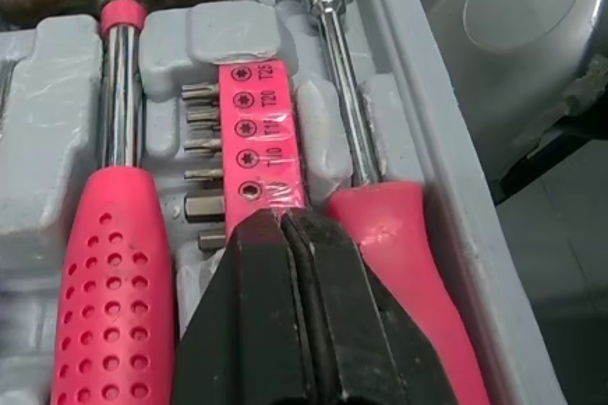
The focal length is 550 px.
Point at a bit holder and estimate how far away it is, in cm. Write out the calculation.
Location: (254, 137)
Opposite edges: (222, 151), (295, 143)
Size in pixels = √((295 − 222)² + (151 − 143)²) = 73 px
True size ≈ 1.5 cm
Depth = focal length × true size / size in pixels = 550 × 1.5 / 73 = 11.3 cm
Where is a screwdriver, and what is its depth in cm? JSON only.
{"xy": [399, 243], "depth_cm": 9.5}
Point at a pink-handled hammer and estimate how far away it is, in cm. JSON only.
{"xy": [109, 257], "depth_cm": 10.2}
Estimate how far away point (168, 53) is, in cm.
13.0
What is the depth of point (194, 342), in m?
0.067
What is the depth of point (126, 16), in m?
0.139
